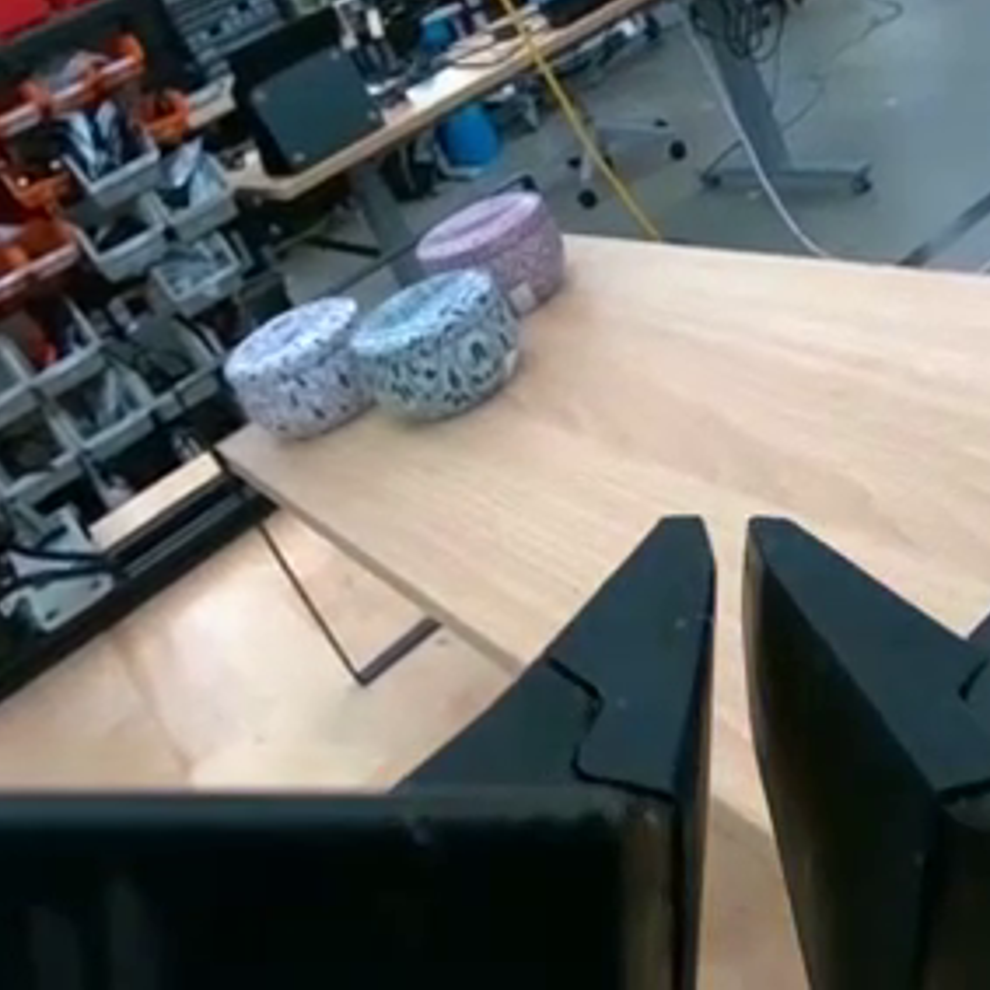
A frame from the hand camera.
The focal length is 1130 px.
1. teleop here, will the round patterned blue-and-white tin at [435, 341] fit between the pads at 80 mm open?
Yes.
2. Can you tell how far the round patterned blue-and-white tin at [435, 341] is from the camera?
416 mm.
